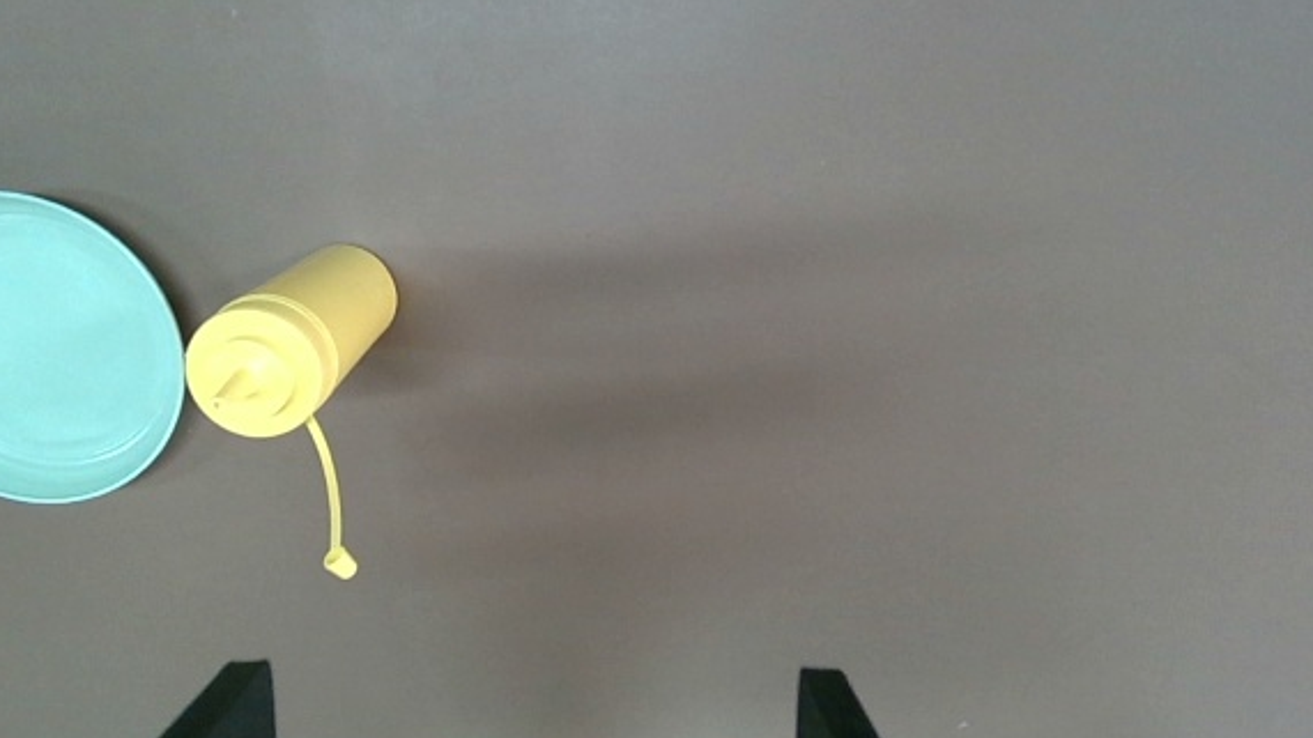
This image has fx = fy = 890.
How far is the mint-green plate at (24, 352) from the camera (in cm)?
57.4
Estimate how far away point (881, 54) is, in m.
0.516
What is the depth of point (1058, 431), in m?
0.586
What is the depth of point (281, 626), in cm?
62.6
